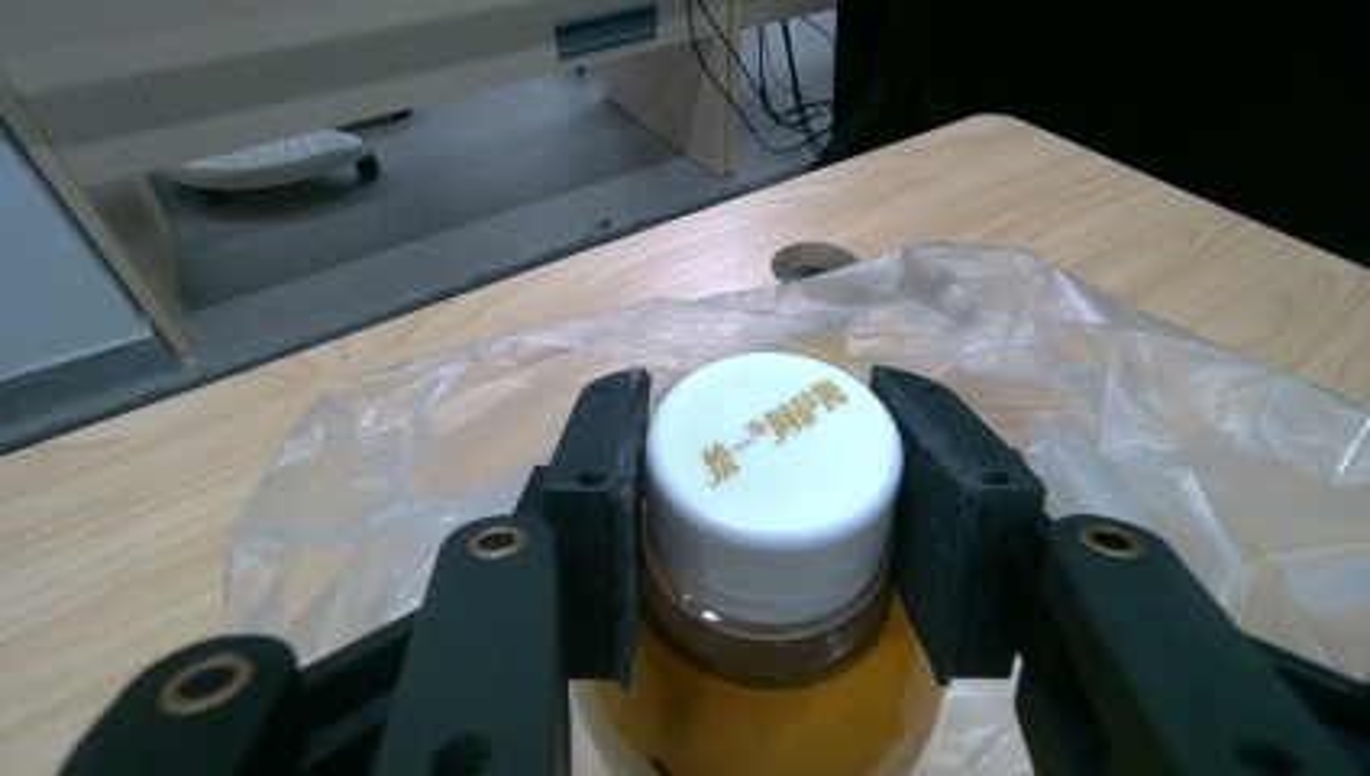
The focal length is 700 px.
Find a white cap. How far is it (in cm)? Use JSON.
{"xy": [773, 434], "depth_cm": 8.3}
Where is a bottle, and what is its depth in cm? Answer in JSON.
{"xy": [783, 687], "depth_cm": 8.0}
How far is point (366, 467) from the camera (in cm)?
18.3
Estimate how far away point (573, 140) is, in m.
1.79
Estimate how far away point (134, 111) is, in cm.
100.9
